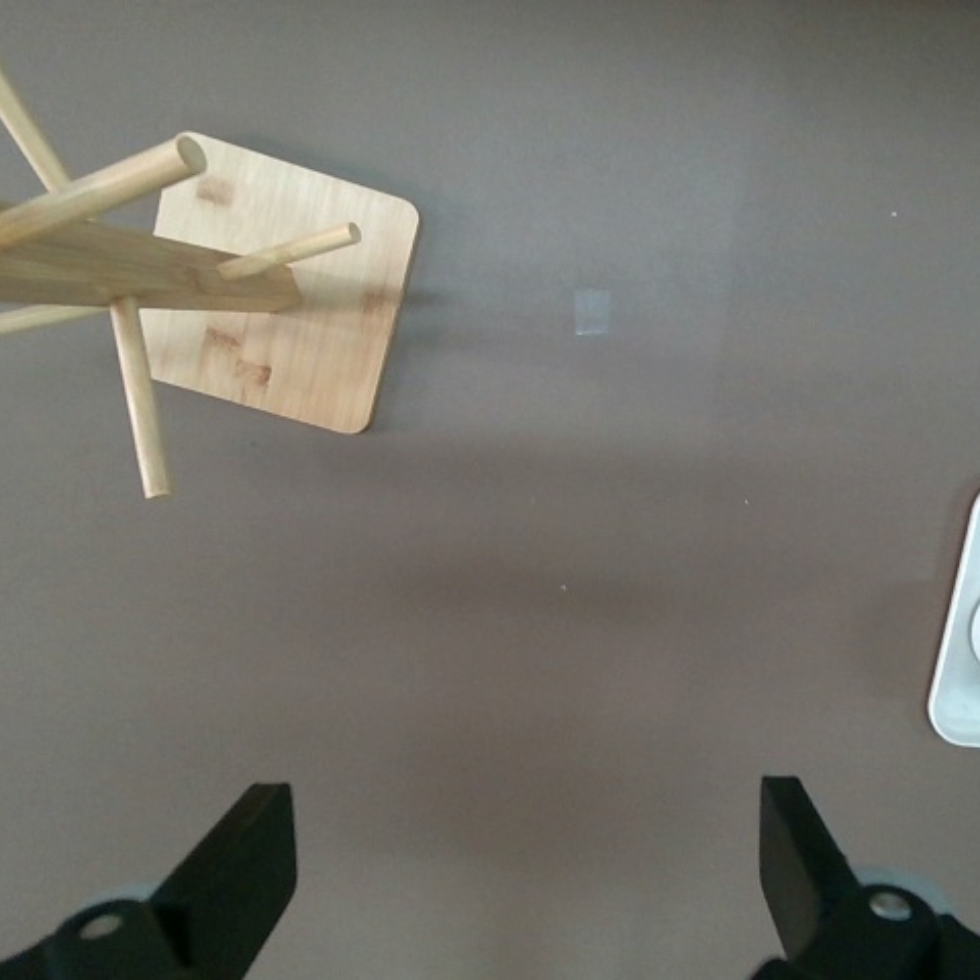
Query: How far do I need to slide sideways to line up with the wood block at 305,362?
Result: left: 178 millimetres
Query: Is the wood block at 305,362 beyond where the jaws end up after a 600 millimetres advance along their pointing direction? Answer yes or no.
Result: no
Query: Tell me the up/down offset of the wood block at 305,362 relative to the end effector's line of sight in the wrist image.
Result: up: 122 millimetres
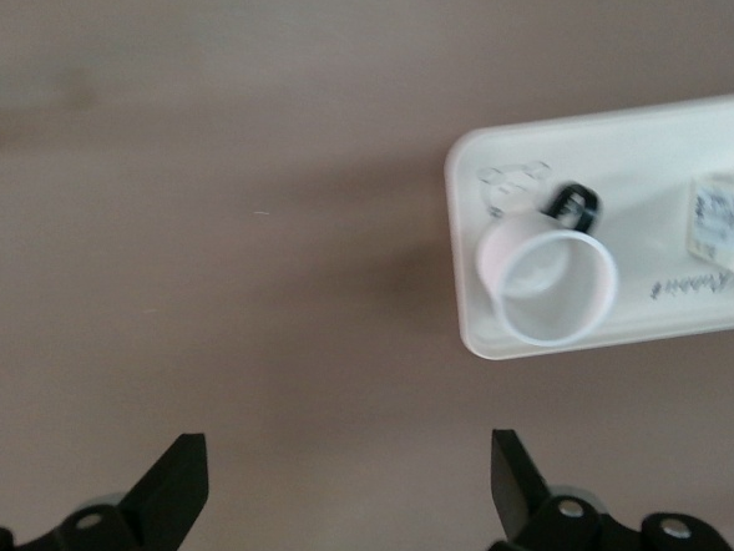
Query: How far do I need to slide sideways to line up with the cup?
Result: right: 166 millimetres
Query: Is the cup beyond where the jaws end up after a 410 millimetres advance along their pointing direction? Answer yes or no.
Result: no
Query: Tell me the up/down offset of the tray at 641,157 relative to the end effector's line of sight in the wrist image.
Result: up: 129 millimetres
